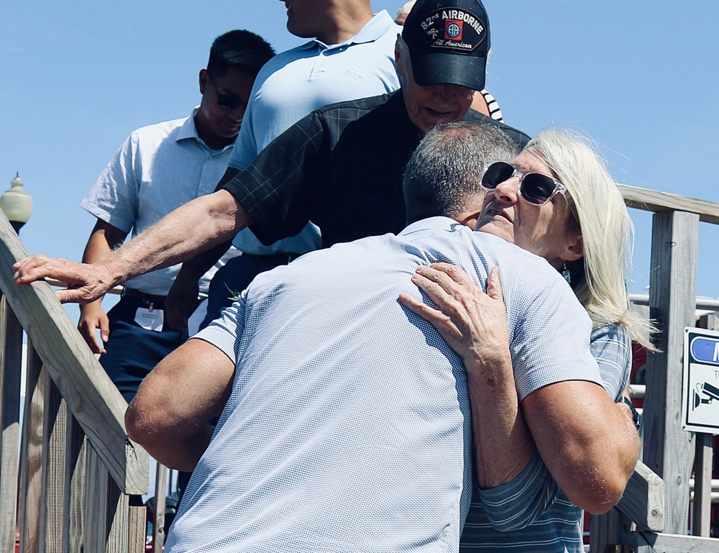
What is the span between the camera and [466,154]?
7.48ft

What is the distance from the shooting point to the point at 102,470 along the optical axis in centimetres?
256

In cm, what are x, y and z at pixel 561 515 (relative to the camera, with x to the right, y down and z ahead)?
(39, 46, 189)

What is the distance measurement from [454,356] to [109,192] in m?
2.86

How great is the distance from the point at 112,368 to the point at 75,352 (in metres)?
1.25

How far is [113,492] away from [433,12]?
1.76 meters

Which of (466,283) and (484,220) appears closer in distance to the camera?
(466,283)

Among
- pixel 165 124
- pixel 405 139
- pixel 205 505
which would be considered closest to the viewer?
pixel 205 505

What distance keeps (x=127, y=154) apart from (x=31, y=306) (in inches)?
60.4

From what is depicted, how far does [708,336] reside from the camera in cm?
394

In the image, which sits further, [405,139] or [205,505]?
[405,139]

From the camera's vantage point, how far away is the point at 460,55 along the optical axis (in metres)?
3.12

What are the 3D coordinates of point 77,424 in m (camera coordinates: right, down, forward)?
(-0.77, 0.41, 2.69)

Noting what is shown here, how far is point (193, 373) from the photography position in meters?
1.87

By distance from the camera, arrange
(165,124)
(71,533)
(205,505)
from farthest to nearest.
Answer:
(165,124), (71,533), (205,505)

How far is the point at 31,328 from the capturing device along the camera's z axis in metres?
2.92

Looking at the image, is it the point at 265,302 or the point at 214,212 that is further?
the point at 214,212

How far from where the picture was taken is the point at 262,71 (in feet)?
12.1

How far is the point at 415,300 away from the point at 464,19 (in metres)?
1.71

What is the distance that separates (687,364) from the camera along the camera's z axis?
3.89 meters

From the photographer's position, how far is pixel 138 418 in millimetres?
1916

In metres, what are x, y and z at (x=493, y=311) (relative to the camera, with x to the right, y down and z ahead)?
(0.24, 0.06, 1.75)

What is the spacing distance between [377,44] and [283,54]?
35 cm
